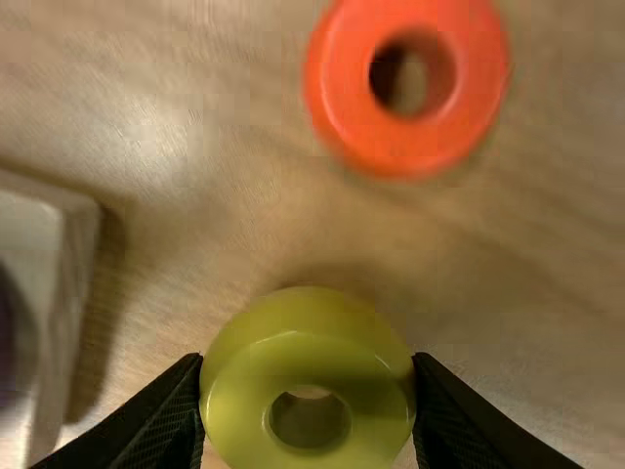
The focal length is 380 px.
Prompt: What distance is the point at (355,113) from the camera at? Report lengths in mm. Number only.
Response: 76

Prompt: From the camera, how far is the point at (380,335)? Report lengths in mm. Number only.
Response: 83

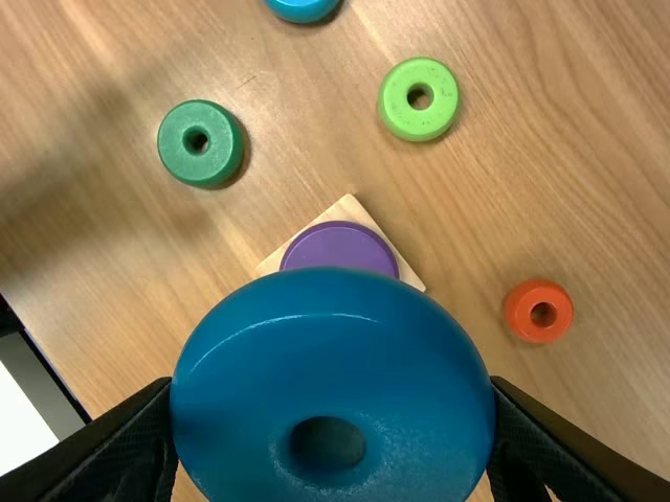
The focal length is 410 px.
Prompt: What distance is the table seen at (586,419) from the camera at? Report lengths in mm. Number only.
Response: 292

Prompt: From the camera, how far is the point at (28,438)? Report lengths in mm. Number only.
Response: 337

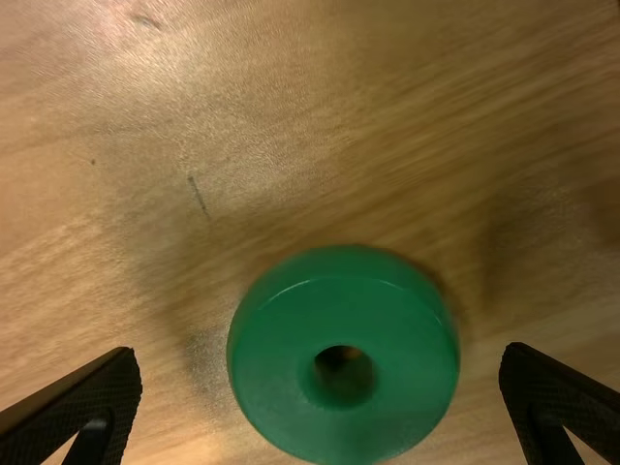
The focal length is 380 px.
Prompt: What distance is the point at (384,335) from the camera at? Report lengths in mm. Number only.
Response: 86

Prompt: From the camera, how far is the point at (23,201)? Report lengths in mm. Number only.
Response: 101

